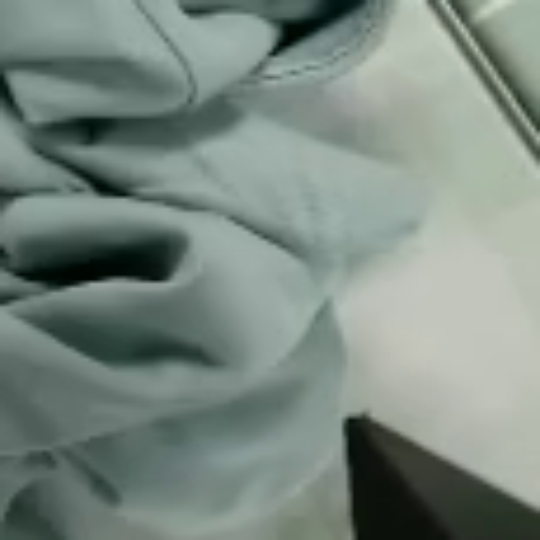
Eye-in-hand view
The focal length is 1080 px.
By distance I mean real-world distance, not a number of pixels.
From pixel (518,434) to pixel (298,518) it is 57 millimetres.
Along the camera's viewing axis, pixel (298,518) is 268 millimetres out.
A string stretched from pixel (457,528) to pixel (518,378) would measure 125 millimetres.
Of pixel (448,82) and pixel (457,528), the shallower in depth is pixel (457,528).
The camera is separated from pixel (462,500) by 161 millimetres.
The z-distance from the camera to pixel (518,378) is 274 millimetres.
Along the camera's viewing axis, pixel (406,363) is 274 millimetres out.
